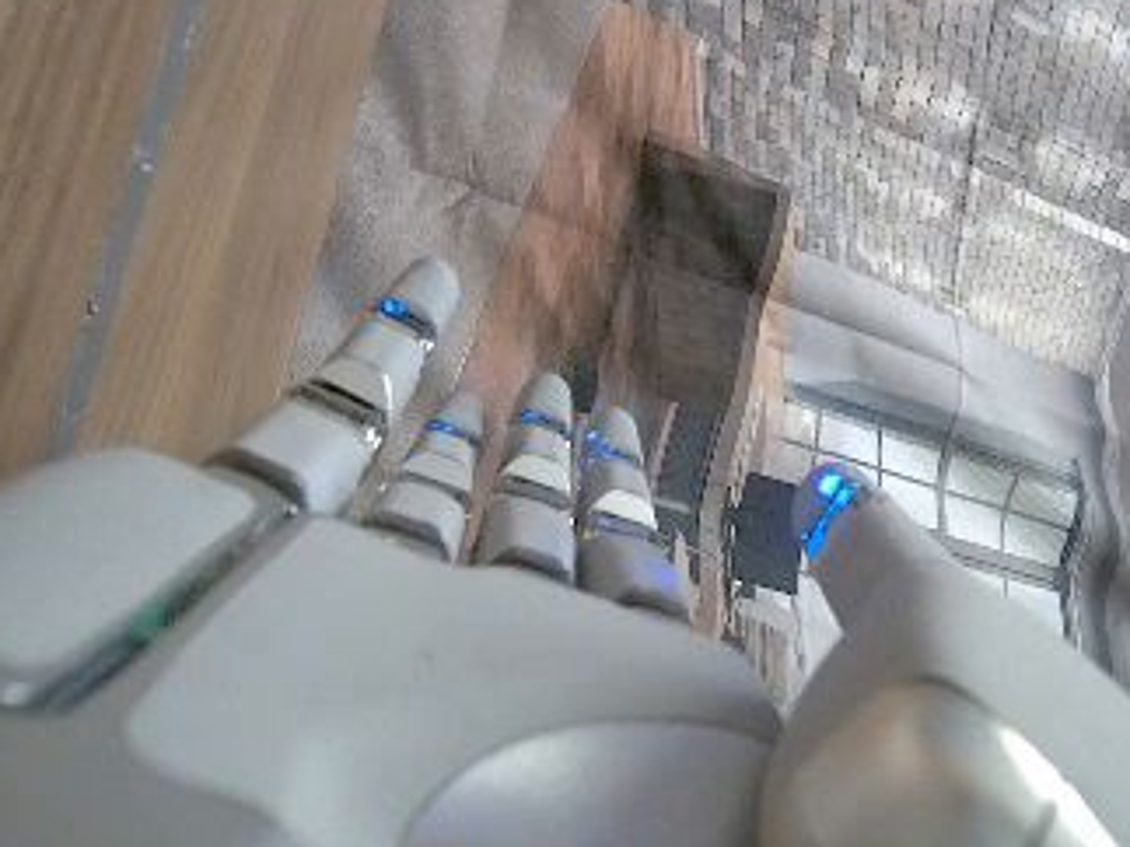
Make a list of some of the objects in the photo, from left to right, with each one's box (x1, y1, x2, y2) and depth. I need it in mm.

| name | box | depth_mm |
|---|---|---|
| wooden panel | [462, 4, 700, 413] | 580 |
| black monitor | [728, 472, 801, 595] | 575 |
| wooden panel | [752, 206, 801, 420] | 596 |
| window | [770, 396, 1085, 574] | 636 |

